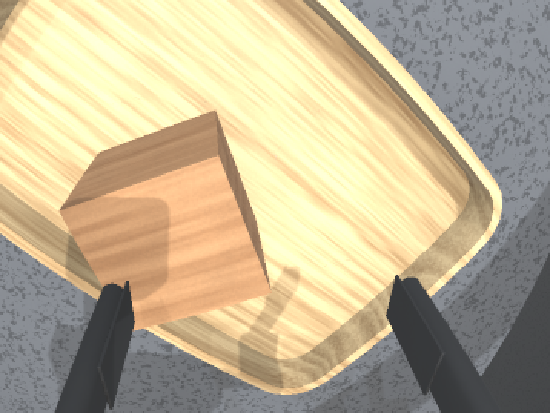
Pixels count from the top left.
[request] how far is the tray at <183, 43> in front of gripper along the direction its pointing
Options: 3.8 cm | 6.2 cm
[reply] 6.2 cm
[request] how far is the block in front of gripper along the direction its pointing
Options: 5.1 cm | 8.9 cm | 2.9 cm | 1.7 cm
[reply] 1.7 cm
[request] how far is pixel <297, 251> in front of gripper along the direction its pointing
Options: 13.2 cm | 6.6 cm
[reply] 6.6 cm
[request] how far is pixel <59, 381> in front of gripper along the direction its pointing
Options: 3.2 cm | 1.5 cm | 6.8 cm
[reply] 6.8 cm
